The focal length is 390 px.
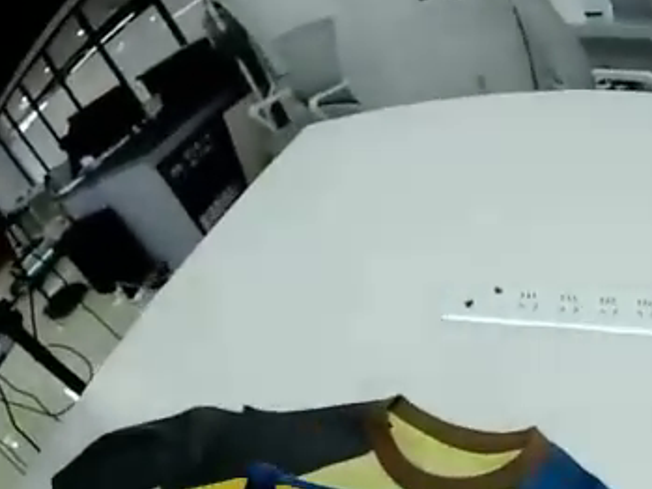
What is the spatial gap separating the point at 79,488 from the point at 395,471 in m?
0.359

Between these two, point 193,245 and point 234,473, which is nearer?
point 234,473

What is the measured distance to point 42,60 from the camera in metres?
3.544

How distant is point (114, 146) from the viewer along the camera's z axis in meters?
2.371

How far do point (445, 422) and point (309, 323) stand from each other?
0.195m

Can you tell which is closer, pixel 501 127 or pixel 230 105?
pixel 501 127

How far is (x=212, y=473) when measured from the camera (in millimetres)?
298

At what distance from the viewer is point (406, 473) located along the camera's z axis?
0.252m

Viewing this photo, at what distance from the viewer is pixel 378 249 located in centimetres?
49.0

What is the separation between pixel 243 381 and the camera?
38.9 centimetres

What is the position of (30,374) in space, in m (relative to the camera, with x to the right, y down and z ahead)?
(-2.005, 0.845, 2.036)

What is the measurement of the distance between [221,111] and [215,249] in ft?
6.049

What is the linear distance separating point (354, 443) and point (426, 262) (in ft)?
0.728

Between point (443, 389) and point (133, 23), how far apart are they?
402.8cm

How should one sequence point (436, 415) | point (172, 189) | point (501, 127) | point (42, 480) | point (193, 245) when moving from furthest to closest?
point (193, 245)
point (172, 189)
point (501, 127)
point (42, 480)
point (436, 415)

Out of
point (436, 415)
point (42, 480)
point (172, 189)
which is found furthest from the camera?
point (172, 189)

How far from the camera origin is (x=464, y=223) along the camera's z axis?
0.468m

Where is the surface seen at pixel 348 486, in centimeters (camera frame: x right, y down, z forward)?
(2.4, 18.0, 25.8)

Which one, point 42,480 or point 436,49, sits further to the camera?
point 436,49

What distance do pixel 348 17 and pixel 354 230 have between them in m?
2.186

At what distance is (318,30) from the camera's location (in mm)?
1824

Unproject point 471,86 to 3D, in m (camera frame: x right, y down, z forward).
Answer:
(0.924, -0.986, 2.194)

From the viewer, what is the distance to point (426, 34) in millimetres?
2120
